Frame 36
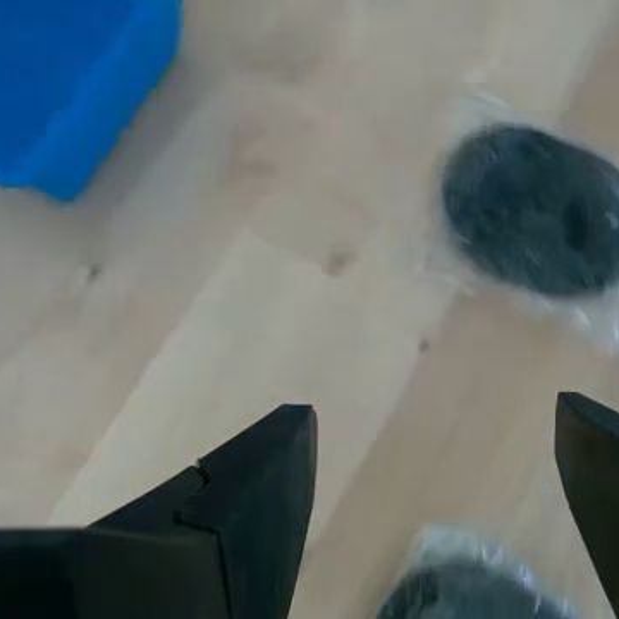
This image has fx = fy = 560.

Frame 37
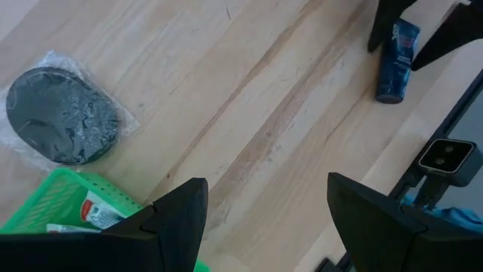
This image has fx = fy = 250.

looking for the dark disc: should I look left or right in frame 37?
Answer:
left
